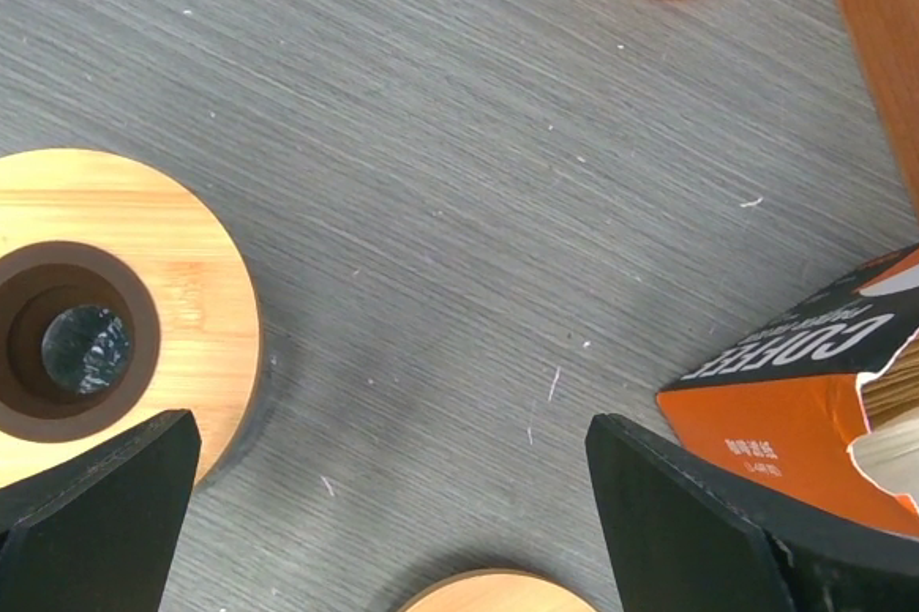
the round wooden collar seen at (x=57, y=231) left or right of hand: Left.
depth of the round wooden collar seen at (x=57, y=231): 0.206 m.
